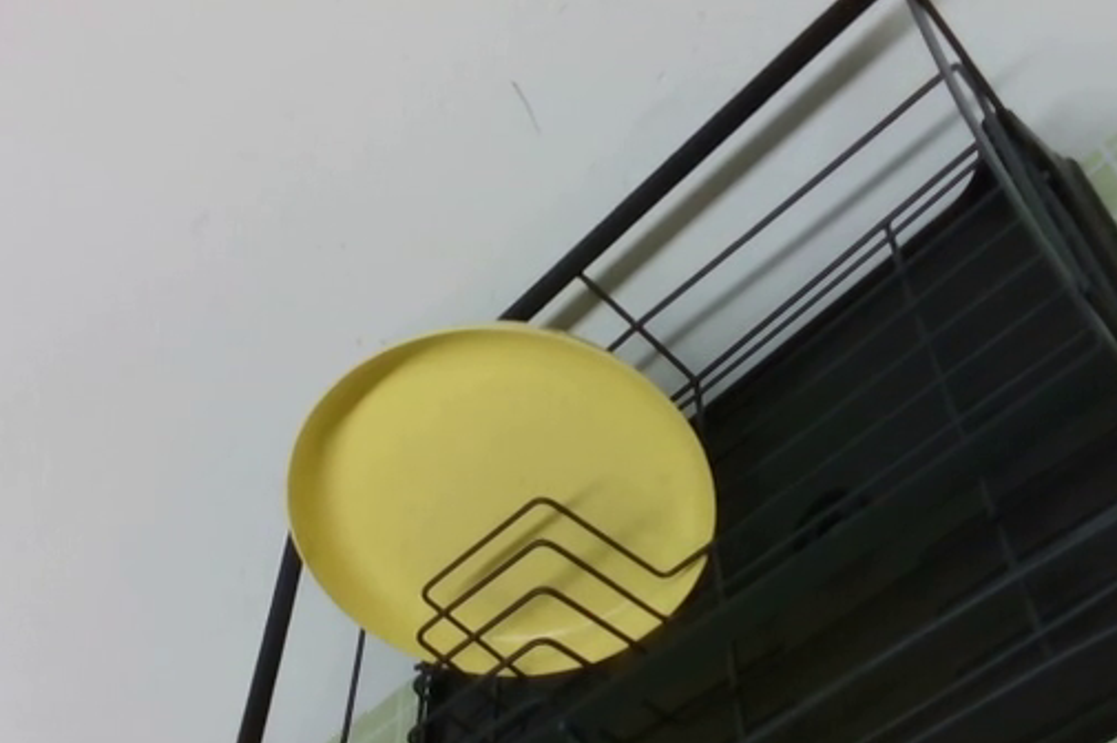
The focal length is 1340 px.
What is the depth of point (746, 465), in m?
0.635
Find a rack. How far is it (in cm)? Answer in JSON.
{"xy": [1005, 525], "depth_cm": 49.2}
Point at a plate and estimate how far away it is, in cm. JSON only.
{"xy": [425, 458], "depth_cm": 59.9}
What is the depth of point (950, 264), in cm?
60.2
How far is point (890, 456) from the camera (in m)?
0.561
